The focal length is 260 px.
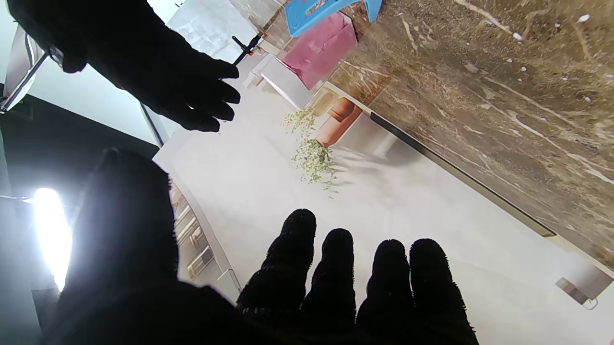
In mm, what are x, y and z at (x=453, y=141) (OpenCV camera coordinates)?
(236, -59, 434)

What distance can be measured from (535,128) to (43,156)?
13.389 feet

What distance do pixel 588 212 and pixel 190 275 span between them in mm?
950

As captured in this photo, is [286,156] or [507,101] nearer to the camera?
[507,101]

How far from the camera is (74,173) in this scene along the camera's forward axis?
2.908 meters

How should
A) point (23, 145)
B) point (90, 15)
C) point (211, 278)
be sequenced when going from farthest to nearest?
point (23, 145) → point (211, 278) → point (90, 15)

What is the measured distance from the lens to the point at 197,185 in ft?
3.200

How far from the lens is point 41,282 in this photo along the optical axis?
2033mm

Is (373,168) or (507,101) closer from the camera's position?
(507,101)

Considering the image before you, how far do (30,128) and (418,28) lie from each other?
433.1 centimetres

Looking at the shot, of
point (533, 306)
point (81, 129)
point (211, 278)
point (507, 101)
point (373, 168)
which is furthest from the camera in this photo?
point (81, 129)

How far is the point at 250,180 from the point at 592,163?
79.7cm

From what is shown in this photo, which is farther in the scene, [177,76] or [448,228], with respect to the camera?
[448,228]

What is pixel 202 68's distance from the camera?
27.3 centimetres

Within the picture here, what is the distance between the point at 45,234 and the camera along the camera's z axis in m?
2.201

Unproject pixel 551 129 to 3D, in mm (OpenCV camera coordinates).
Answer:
(218, -43, 234)

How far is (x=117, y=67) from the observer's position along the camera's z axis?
0.226 metres

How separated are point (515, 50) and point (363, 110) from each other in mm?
538

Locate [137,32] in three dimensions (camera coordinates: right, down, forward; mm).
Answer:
(-154, -128, 231)

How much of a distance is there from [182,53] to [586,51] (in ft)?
1.036

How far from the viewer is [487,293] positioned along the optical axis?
1.726ft

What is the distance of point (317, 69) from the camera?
37.1cm

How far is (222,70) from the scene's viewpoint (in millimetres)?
289
